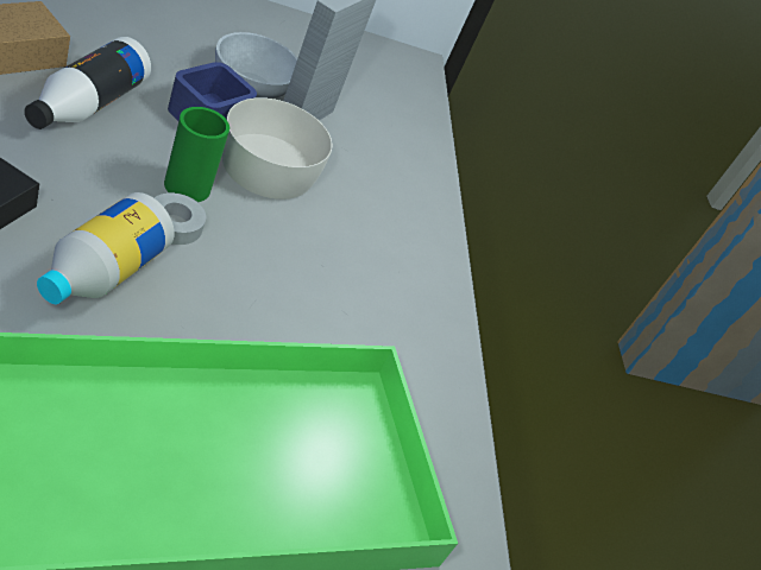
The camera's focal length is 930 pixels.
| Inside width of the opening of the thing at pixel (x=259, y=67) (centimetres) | 11.1 |
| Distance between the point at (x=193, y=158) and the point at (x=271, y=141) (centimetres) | 19.0 |
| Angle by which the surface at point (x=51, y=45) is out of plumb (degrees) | 0 |
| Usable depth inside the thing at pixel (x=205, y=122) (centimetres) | 8.9 |
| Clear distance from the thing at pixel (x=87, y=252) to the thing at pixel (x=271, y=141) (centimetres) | 16.3 |
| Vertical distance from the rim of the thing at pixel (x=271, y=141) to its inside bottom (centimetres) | 5.2 |
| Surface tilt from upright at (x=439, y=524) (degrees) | 0 |
